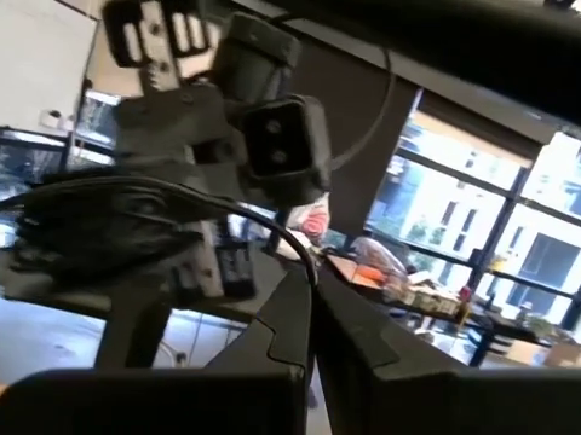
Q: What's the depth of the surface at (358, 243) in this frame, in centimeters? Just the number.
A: 267.5
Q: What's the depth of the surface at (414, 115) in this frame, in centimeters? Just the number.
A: 366.5
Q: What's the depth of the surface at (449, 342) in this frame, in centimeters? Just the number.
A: 367.6
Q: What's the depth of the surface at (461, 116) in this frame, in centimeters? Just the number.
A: 373.0
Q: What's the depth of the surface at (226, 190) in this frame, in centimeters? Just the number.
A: 21.5
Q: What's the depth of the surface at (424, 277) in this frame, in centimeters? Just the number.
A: 251.3
